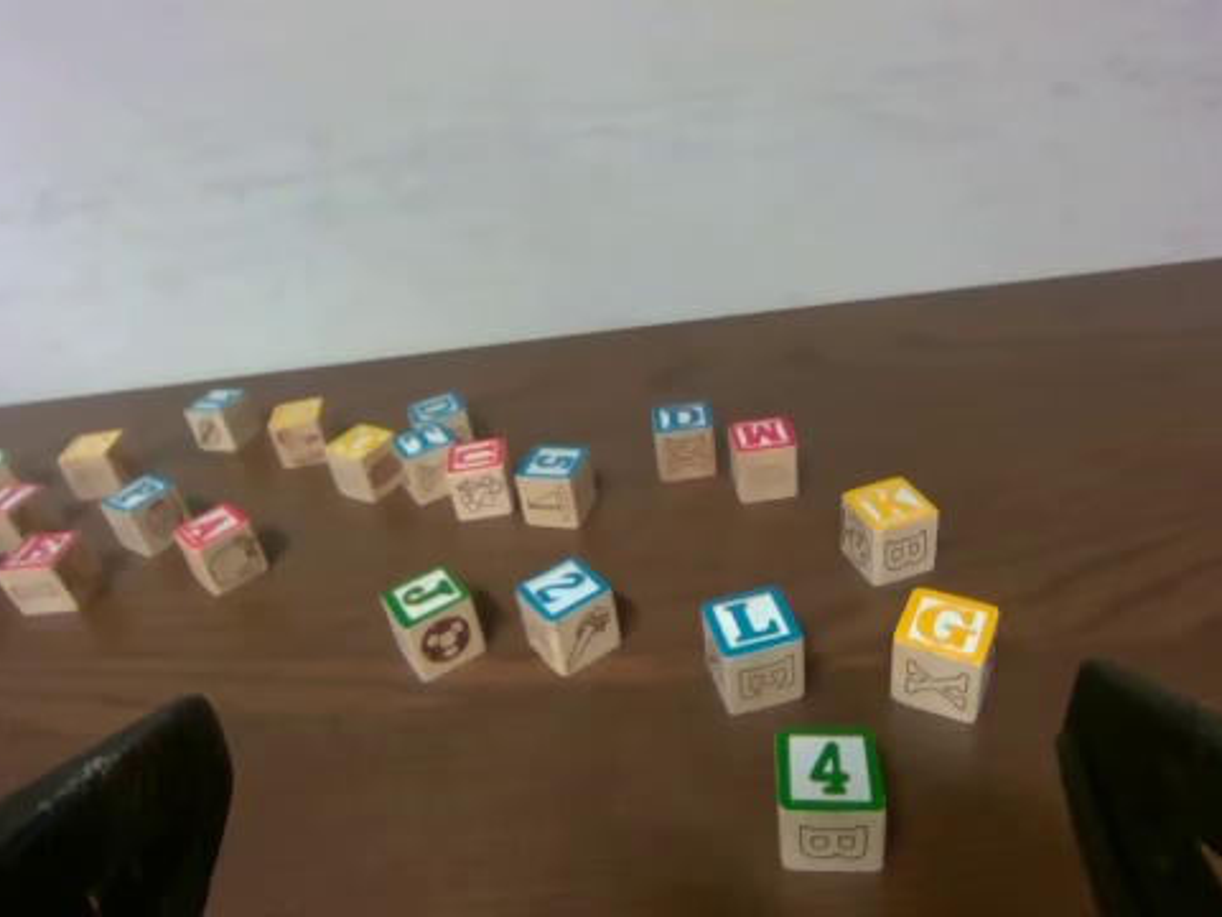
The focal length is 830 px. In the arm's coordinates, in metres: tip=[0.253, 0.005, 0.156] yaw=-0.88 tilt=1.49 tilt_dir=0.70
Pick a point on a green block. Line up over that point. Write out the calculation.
Green block: pixel (431, 589)
Going straight down, the gripper lands: below the picture
Error right in the picture ≈ -0.098 m
Error up in the picture ≈ 0.204 m
Picture right, in the arm's axes = (cos(yaw), sin(yaw)) = (cos(-0.88), sin(-0.88)) = (0.637, -0.771)
Picture up, in the arm's axes = (-sin(yaw), cos(yaw)) = (0.771, 0.637)
Move = error right · picture right + error up · picture up = -0.098 · (0.637, -0.771) + 0.204 · (0.771, 0.637) = (0.095, 0.206) m
Goal = tip + move = (0.253, 0.005) + (0.095, 0.206) = (0.348, 0.211) m
Length of the move = √(0.095² + 0.206²) = 0.227 m
Already lined up (within 0.02 m)? 0.227 ≥ 0.02, so no
